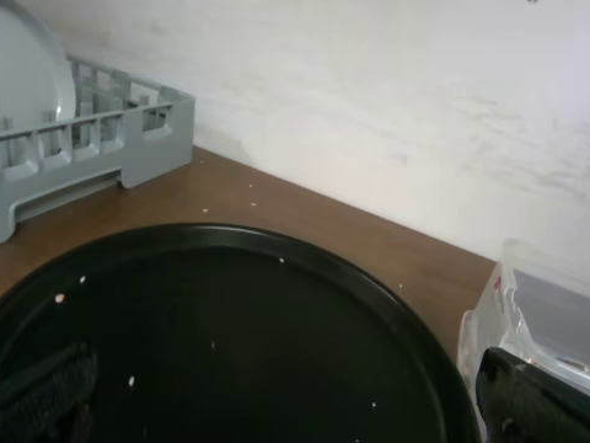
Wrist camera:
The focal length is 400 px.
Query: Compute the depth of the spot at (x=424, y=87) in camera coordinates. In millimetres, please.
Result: 551
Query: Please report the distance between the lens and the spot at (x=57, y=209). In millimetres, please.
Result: 438
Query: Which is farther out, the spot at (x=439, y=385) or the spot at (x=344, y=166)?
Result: spot at (x=344, y=166)
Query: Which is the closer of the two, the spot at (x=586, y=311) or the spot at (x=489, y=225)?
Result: spot at (x=586, y=311)
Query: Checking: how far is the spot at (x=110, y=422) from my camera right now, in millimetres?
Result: 247
